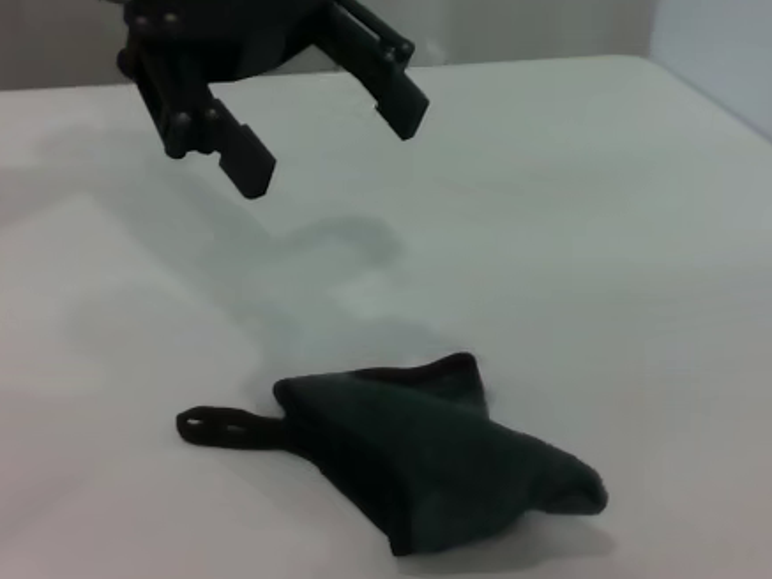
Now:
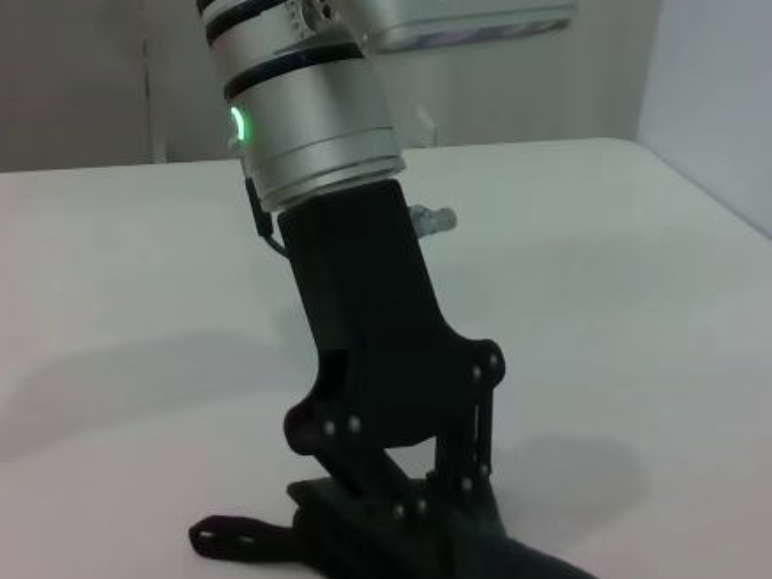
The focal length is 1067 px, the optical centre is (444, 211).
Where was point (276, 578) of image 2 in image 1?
[263, 463]
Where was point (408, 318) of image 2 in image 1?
moved
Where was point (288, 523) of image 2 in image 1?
[274, 417]
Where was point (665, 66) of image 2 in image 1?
out of view
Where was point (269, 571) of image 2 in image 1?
[256, 457]
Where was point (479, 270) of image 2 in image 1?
[476, 180]
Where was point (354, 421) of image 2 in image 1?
moved
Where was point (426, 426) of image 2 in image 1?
moved
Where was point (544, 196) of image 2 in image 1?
[545, 110]
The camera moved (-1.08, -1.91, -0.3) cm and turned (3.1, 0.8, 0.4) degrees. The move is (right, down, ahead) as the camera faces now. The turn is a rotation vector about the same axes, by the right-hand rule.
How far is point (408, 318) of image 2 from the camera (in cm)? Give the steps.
Same point in image 1: it moved, so can't triangulate
Estimated depth ≈ 36.1 cm
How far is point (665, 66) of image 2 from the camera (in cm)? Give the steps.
Same point in image 1: out of view, so can't triangulate
Estimated depth ≈ 80.5 cm
